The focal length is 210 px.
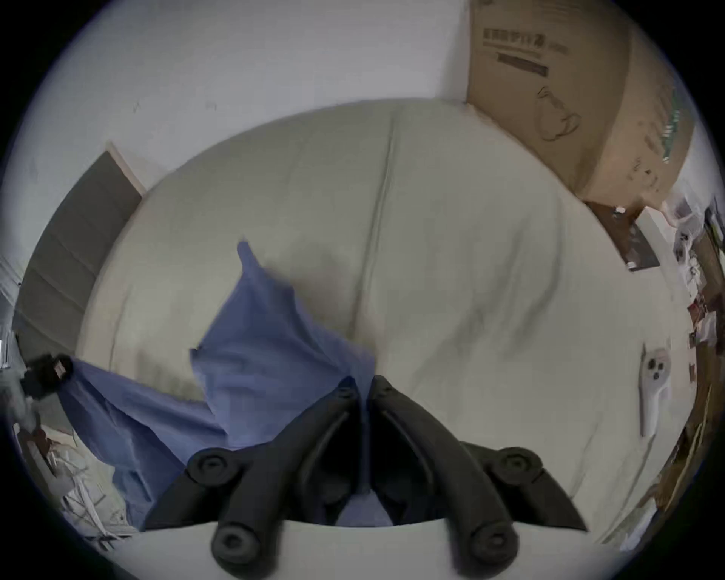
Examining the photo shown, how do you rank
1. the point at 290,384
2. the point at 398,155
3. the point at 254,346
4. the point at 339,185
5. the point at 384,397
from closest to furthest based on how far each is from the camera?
the point at 384,397
the point at 290,384
the point at 254,346
the point at 339,185
the point at 398,155

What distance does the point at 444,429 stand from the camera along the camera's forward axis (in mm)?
63

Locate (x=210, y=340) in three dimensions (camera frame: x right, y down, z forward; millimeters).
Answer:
(-170, 57, 198)

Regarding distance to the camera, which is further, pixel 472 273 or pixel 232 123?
pixel 232 123

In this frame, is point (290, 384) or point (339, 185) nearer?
point (290, 384)

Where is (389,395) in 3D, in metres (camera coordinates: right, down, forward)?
(0.012, 0.046, 0.086)

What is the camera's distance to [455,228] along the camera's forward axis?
0.226 metres

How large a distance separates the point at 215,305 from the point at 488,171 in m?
0.445

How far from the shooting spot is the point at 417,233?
0.229 m

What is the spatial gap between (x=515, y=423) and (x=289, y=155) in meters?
0.547

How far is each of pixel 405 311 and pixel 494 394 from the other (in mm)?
109

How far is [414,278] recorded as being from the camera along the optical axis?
0.204 meters

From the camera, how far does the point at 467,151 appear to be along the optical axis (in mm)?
312

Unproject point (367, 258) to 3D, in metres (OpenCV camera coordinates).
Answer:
(0.006, -0.033, 0.221)

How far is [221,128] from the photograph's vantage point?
54.3 cm

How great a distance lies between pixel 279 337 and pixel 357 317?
0.254 feet

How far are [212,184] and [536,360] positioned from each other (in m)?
0.655

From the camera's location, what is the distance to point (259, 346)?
0.188 m

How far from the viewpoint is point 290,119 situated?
0.546 metres

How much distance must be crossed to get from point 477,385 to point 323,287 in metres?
0.169

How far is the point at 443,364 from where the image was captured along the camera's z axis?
16.4 centimetres

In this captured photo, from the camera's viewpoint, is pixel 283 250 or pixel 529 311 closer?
pixel 529 311

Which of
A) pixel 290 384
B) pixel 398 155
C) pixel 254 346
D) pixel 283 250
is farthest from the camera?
pixel 398 155
